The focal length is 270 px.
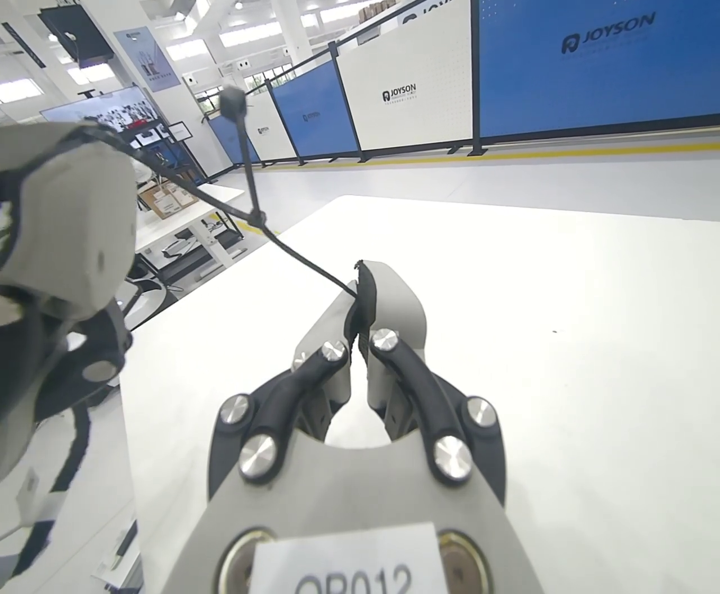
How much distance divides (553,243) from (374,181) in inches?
90.03

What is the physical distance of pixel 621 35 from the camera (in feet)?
4.619

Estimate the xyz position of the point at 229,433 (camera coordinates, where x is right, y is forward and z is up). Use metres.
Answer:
(-0.034, 0.064, -0.038)

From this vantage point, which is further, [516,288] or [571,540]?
[516,288]

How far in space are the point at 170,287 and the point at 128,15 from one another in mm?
4086

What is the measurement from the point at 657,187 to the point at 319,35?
5.412 meters

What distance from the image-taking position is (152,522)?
21.7 centimetres

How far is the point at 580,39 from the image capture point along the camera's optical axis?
1512 mm

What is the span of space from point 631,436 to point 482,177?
2.020m

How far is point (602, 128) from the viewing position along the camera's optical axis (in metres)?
1.701

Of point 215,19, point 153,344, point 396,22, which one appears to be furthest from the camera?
point 215,19

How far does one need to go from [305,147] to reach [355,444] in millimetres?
3857

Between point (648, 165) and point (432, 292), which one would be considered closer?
point (432, 292)

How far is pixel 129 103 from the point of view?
345.1 centimetres

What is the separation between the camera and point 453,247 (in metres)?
0.381

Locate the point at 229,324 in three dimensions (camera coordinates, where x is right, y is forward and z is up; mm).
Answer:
(-213, 401, -63)

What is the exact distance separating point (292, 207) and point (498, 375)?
266.9cm

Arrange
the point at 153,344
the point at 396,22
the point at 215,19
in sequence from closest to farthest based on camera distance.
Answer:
the point at 153,344 → the point at 396,22 → the point at 215,19

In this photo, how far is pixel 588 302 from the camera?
255 mm

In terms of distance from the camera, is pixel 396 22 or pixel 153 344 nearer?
pixel 153 344

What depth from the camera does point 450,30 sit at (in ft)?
6.015

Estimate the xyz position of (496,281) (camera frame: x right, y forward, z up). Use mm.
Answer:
(161, 308, 4)

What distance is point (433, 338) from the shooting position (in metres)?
0.276
